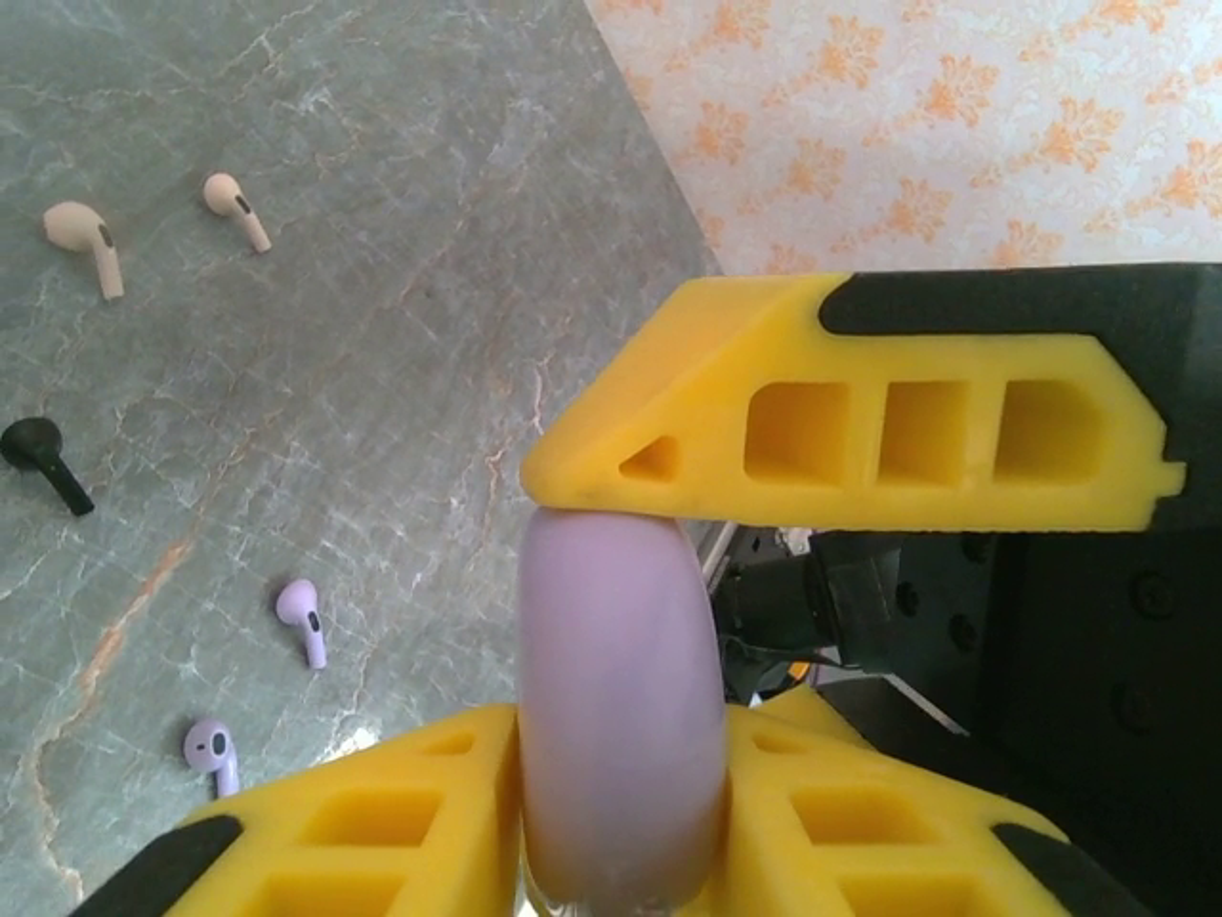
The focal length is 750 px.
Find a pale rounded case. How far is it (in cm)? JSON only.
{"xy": [621, 736], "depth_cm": 6.6}
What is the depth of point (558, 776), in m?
0.068
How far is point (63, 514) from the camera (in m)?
0.228
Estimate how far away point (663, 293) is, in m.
0.575
